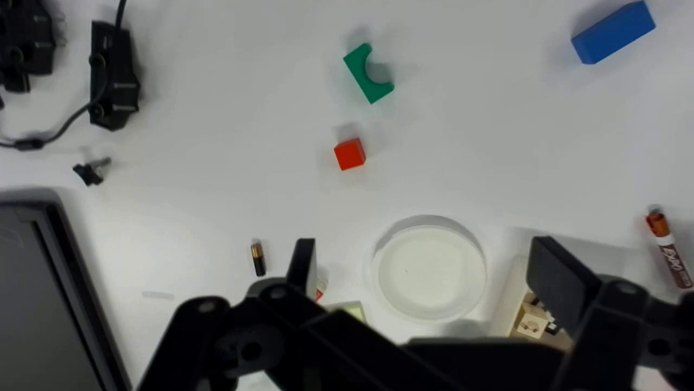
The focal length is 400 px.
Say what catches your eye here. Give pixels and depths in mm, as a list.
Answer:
- blue block [613,32]: 386 mm
- white plate [430,271]: 539 mm

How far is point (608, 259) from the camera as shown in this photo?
0.489 metres

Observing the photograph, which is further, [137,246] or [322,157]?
[137,246]

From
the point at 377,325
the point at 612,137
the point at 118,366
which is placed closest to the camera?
the point at 612,137

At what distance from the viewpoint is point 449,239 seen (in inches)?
20.16

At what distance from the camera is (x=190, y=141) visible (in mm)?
538

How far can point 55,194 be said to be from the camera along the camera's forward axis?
2.016 feet

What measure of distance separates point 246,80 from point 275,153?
97 mm

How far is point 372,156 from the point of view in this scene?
0.498 m

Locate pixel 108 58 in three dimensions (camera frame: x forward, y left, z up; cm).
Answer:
(47.0, 28.6, 16.5)

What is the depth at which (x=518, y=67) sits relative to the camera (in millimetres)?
431

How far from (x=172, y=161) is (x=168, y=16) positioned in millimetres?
186

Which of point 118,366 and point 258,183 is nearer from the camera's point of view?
point 258,183

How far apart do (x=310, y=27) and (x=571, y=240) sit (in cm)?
40.3

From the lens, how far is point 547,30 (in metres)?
0.414

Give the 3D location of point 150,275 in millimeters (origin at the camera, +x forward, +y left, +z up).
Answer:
(636, 318, -123)

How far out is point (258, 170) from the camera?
534 mm

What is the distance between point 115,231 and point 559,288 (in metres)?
0.650
